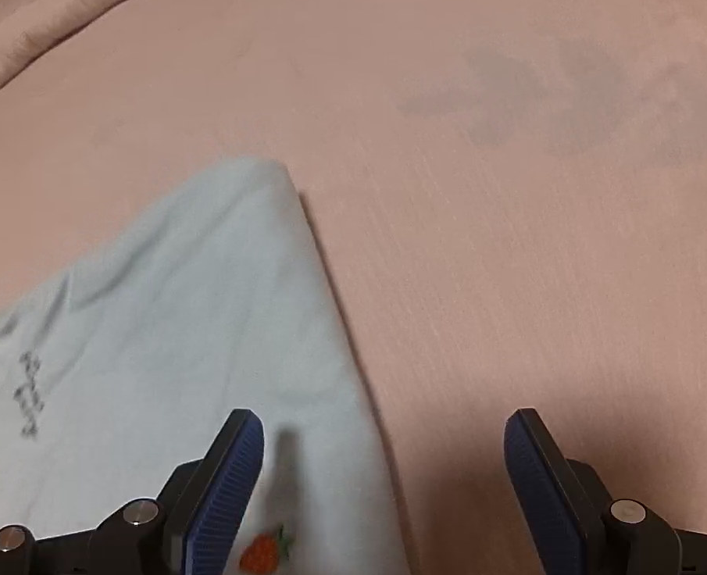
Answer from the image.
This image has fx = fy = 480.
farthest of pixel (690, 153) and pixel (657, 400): pixel (690, 153)
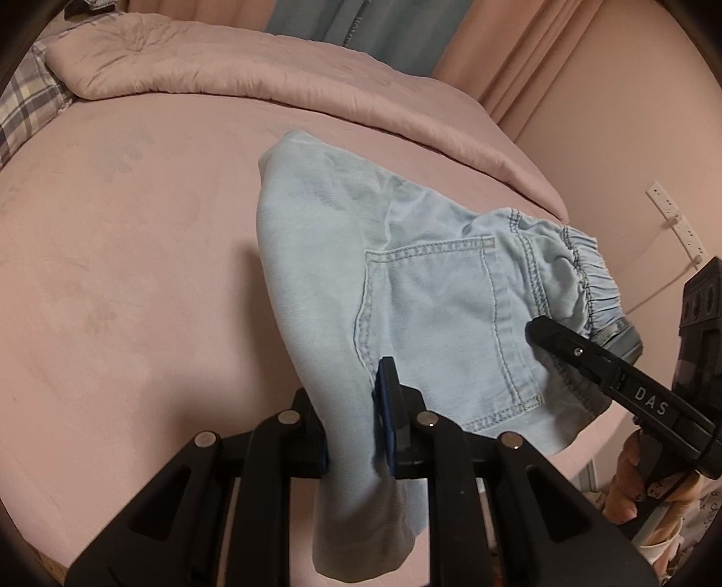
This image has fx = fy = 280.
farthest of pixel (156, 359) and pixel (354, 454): pixel (156, 359)
